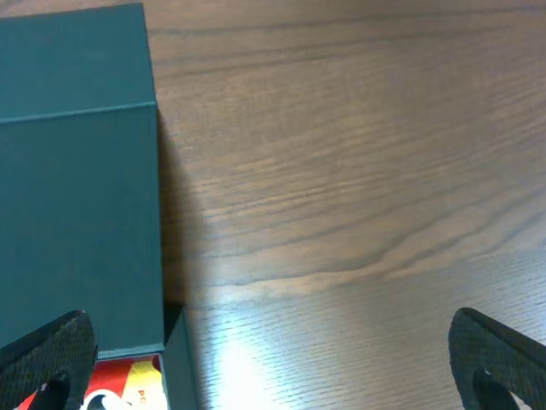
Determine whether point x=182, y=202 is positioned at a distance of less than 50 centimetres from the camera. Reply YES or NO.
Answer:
YES.
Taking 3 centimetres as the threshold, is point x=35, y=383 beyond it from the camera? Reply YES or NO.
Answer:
YES.
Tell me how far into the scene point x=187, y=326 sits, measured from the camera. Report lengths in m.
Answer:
0.309
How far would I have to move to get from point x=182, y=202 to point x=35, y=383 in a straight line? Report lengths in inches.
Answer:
9.2
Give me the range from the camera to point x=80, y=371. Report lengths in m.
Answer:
0.089
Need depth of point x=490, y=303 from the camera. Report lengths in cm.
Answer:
33.2
